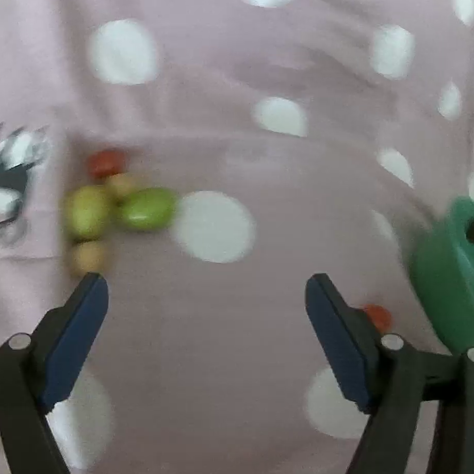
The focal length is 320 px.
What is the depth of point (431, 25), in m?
0.299
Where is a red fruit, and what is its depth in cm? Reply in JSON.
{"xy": [108, 162], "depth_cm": 25.0}
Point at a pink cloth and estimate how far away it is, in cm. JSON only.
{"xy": [317, 82], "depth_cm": 34.8}
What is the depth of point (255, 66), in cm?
32.6
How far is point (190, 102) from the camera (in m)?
0.299
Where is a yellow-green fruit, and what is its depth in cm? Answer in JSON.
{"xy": [88, 208], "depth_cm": 20.6}
